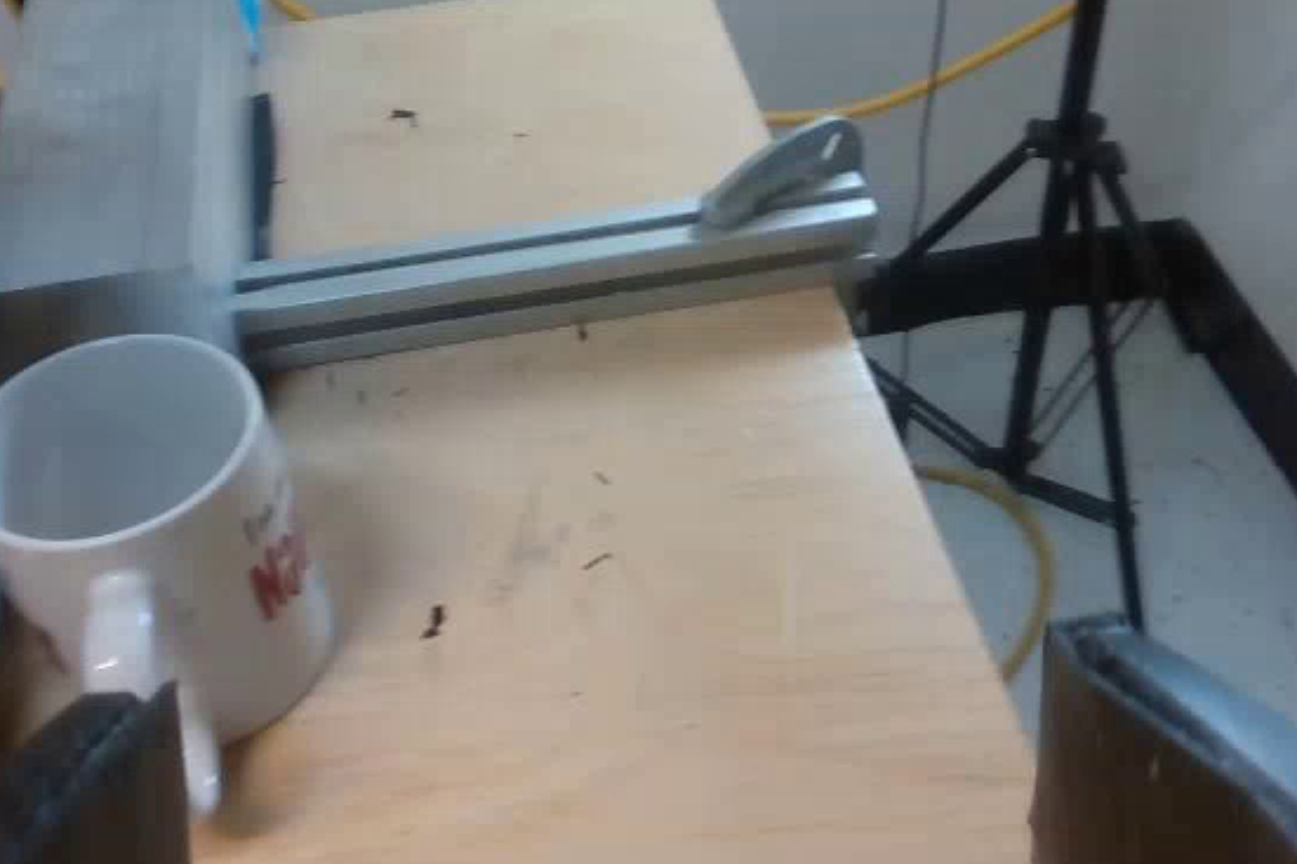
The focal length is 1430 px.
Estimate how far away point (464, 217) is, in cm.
59.7
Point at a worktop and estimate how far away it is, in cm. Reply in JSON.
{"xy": [690, 646], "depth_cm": 43.0}
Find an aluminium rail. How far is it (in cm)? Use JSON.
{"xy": [551, 269], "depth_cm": 52.1}
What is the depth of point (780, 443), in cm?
48.7
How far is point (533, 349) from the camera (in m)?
0.533
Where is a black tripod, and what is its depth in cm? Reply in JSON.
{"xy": [1079, 198], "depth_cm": 115.5}
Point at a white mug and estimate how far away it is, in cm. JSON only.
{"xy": [231, 549], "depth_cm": 37.7}
